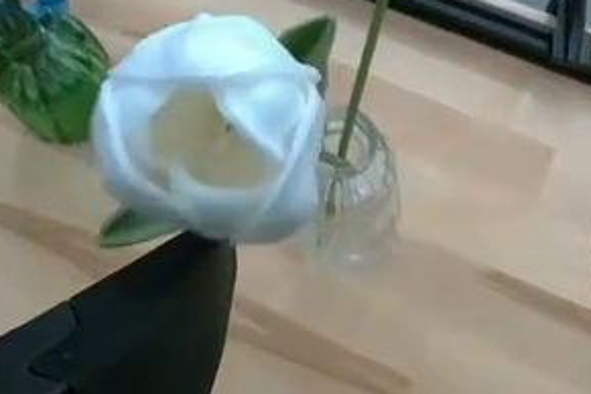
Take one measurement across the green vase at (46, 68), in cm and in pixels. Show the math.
Real size ≈ 7.0 cm
Endpoints: (29, 129), (62, 16)
Size in the image = sqrt((62 - 29)^2 + (129 - 16)^2) = 118 px
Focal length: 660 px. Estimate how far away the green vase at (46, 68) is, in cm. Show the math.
Depth = focal length * real size / size in the image = 660 * 7.0 / 118 = 39.2 cm
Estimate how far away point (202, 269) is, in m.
0.09
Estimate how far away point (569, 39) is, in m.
0.41
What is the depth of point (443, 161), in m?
0.41
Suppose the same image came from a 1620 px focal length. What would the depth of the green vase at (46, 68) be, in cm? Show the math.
Depth = focal length * real size / size in the image = 1620 * 7.0 / 118 = 96.1 cm
